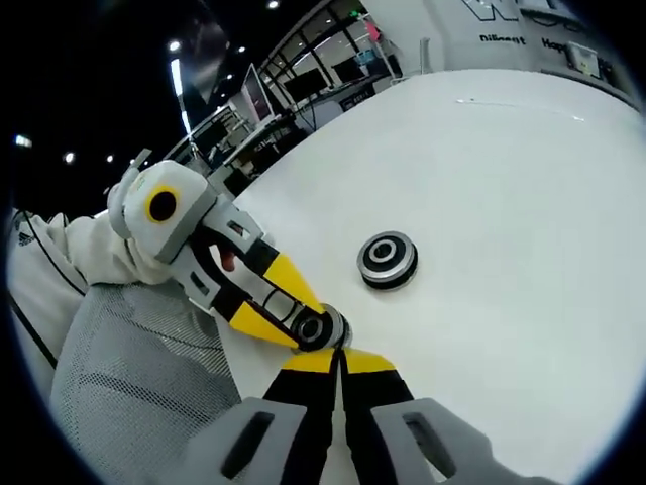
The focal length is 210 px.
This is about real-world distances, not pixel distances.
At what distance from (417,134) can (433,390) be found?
334 mm

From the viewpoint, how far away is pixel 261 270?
0.14 metres

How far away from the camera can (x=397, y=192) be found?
0.21 m

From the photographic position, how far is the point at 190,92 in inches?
104.30

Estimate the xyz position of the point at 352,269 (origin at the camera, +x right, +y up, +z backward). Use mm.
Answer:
(17, -17, -178)

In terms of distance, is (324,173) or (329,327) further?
(324,173)

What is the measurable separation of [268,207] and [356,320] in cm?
29.4

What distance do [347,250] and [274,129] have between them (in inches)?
27.91

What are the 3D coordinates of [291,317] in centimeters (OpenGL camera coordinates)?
(-3.6, -6.0, -17.6)

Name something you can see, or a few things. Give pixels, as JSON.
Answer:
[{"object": "rubber ring", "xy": [311, 329]}]

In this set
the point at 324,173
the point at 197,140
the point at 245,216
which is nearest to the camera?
the point at 245,216

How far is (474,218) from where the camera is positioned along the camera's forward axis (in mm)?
143

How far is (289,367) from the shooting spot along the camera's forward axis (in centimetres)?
7.9

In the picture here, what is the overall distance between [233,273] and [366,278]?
215 millimetres

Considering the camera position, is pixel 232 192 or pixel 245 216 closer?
pixel 245 216

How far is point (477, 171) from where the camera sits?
17.2cm

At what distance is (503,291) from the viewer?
0.10 metres

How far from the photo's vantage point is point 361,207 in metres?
0.23
